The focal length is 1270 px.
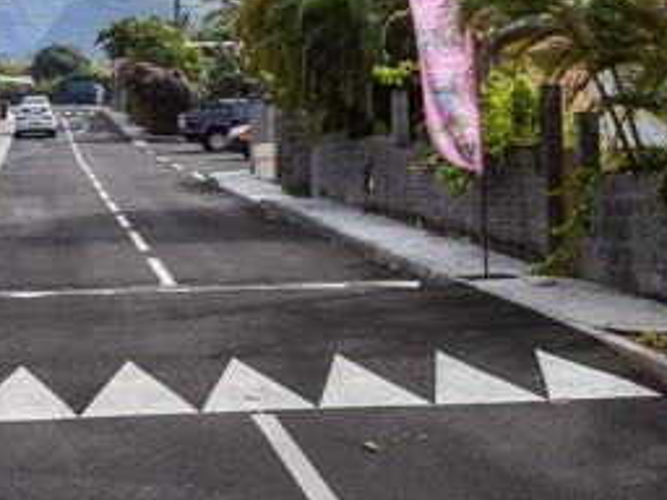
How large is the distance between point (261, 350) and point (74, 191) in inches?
868

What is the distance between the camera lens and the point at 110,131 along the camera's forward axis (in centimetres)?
6909

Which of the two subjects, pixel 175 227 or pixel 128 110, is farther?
pixel 128 110

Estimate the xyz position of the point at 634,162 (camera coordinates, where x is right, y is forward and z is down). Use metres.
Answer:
(2.97, 12.78, -0.87)

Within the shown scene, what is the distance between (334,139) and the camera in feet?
87.8

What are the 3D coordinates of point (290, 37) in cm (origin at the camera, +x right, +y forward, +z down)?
(-84, 2475, -415)

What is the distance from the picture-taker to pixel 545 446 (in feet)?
23.8

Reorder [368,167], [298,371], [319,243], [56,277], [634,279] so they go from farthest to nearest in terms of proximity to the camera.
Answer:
[368,167] → [319,243] → [56,277] → [634,279] → [298,371]

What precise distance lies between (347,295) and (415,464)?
655 centimetres

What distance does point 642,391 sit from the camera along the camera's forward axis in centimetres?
872

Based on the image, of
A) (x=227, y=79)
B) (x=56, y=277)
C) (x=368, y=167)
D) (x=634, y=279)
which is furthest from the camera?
(x=227, y=79)

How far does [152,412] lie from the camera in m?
7.88

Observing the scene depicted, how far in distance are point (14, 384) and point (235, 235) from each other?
1200 centimetres

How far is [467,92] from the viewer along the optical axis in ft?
50.9

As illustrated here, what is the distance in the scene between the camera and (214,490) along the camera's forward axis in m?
6.18

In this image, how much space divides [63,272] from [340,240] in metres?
5.62

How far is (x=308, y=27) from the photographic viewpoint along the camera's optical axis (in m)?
24.4

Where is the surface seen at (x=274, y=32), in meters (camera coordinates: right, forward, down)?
(-1.17, 25.08, -4.31)

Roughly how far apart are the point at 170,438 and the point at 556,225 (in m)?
8.45

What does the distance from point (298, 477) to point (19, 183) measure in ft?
95.3

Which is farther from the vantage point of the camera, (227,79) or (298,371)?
(227,79)

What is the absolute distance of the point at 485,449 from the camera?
7.16 meters

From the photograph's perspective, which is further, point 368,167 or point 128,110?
point 128,110
